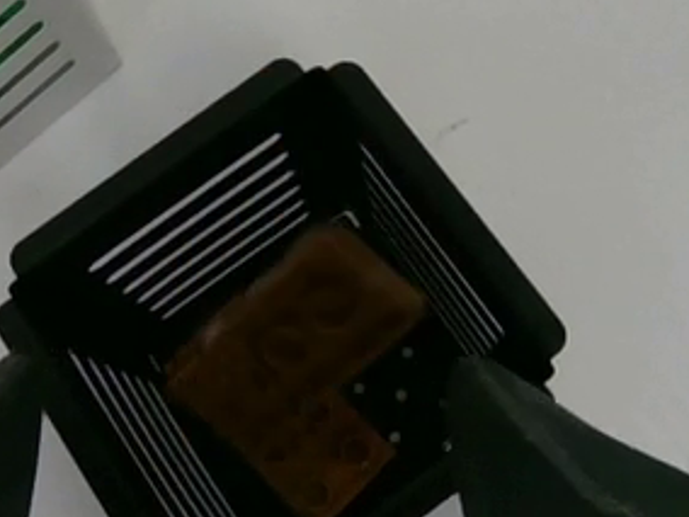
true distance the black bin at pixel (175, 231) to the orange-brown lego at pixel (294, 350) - 67 millimetres.
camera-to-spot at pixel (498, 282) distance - 175 millimetres.
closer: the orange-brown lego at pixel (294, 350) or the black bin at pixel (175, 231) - The black bin.
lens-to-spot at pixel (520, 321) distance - 173 millimetres.
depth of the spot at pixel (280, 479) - 260 millimetres.
